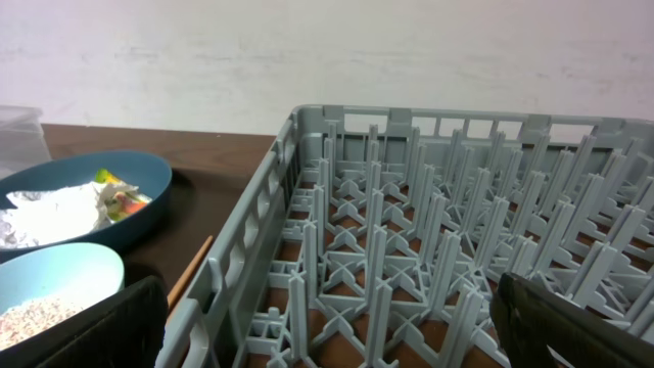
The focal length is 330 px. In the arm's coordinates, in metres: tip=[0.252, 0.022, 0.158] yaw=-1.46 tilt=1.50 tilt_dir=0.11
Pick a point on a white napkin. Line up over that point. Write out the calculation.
White napkin: at (53, 216)
Where the gripper would land: below the image
Gap right in the image ~ -0.290 m
Gap up in the image ~ 0.222 m
Image right, in the arm's axes = (cos(yaw), sin(yaw)) = (cos(-1.46), sin(-1.46)) = (0.111, -0.994)
Image up, in the arm's axes = (-sin(yaw), cos(yaw)) = (0.994, 0.111)
Move = gap right * image right + gap up * image up = -0.290 * (0.111, -0.994) + 0.222 * (0.994, 0.111) = (0.188, 0.313) m
Goal = tip + move = (0.252, 0.022) + (0.188, 0.313) = (0.440, 0.335) m
Length of the move = sqrt(0.188**2 + 0.313**2) = 0.365 m
Lined up already (within 0.02 m)? 0.365 >= 0.02, so no
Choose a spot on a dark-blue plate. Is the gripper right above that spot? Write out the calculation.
Dark-blue plate: at (139, 168)
Where the gripper would land: below the image
Gap right in the image ~ -0.250 m
Gap up in the image ~ 0.330 m
Image right, in the arm's axes = (cos(yaw), sin(yaw)) = (cos(-1.46), sin(-1.46)) = (0.111, -0.994)
Image up, in the arm's axes = (-sin(yaw), cos(yaw)) = (0.994, 0.111)
Move = gap right * image right + gap up * image up = -0.250 * (0.111, -0.994) + 0.330 * (0.994, 0.111) = (0.300, 0.285) m
Goal = tip + move = (0.252, 0.022) + (0.300, 0.285) = (0.552, 0.307) m
Length of the move = sqrt(0.300**2 + 0.285**2) = 0.414 m
Lined up (within 0.02 m)? 0.414 >= 0.02, so no
